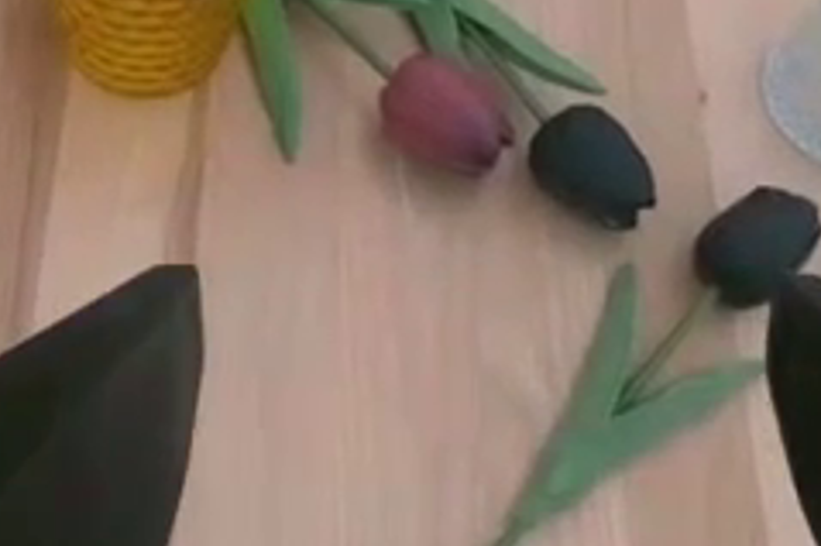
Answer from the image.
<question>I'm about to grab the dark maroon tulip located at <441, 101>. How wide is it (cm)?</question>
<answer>4.4 cm</answer>
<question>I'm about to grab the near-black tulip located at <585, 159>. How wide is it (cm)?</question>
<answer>3.1 cm</answer>
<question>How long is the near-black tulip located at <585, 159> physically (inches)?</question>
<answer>1.7 in</answer>
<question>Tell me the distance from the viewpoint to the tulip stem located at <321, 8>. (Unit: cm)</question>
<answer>40.2 cm</answer>
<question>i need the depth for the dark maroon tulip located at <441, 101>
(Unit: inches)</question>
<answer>14.5 in</answer>
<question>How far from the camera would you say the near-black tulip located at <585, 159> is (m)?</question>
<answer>0.367 m</answer>
